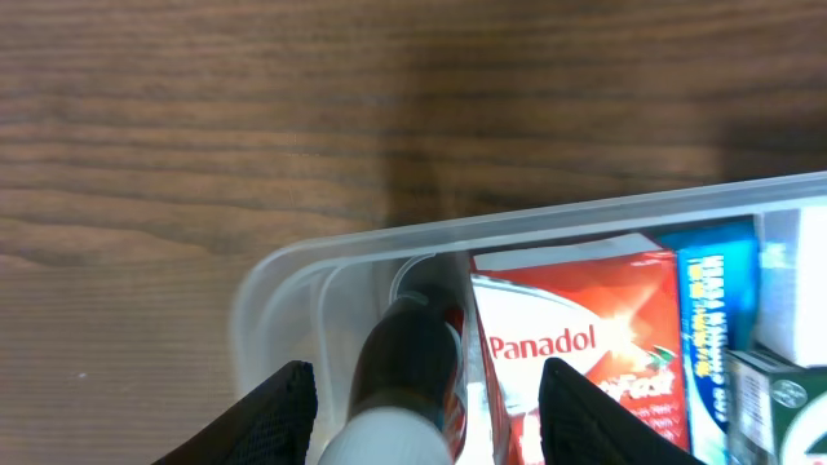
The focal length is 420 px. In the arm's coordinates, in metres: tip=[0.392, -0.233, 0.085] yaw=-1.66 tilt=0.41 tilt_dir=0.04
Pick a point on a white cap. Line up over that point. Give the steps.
White cap: pixel (389, 437)
Spot straight below the gripper: (413, 382)
Offset right in the image ≈ -0.004 m
Offset up in the image ≈ -0.004 m
Image right, in the arm's axes = (cos(yaw), sin(yaw)) = (cos(-1.66), sin(-1.66)) = (-0.089, -0.996)
Image up, in the arm's axes = (-sin(yaw), cos(yaw)) = (0.996, -0.089)
Move = offset right · image right + offset up · image up = -0.004 · (-0.089, -0.996) + (-0.004) · (0.996, -0.089) = (-0.004, 0.004) m
New position = tip + move = (0.392, -0.233) + (-0.004, 0.004) = (0.388, -0.229) m
Length of the move = √((-0.004)² + 0.004²) = 0.006 m
Lined up to begin with (within 0.02 m)? 0.006 < 0.02, so yes
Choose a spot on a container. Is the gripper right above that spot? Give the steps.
Container: pixel (317, 291)
Spot straight below the gripper: (413, 382)
Offset right in the image ≈ -0.050 m
Offset up in the image ≈ 0.003 m
Image right, in the arm's axes = (cos(yaw), sin(yaw)) = (cos(-1.66), sin(-1.66)) = (-0.089, -0.996)
Image up, in the arm's axes = (-sin(yaw), cos(yaw)) = (0.996, -0.089)
Move = offset right · image right + offset up · image up = -0.050 · (-0.089, -0.996) + 0.003 · (0.996, -0.089) = (0.007, 0.050) m
New position = tip + move = (0.392, -0.233) + (0.007, 0.050) = (0.399, -0.183) m
Length of the move = √(0.007² + 0.050²) = 0.050 m
Lined up (within 0.02 m)? 0.050 ≥ 0.02, so no
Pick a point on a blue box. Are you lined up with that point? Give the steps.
Blue box: pixel (716, 249)
Spot straight below the gripper: (413, 382)
Offset right in the image ≈ 0.100 m
Offset up in the image ≈ 0.027 m
Image right, in the arm's axes = (cos(yaw), sin(yaw)) = (cos(-1.66), sin(-1.66)) = (-0.089, -0.996)
Image up, in the arm's axes = (-sin(yaw), cos(yaw)) = (0.996, -0.089)
Move = offset right · image right + offset up · image up = 0.100 · (-0.089, -0.996) + 0.027 · (0.996, -0.089) = (0.018, -0.102) m
New position = tip + move = (0.392, -0.233) + (0.018, -0.102) = (0.410, -0.335) m
Length of the move = √(0.018² + (-0.102)²) = 0.104 m
Lined up (within 0.02 m)? 0.104 ≥ 0.02, so no
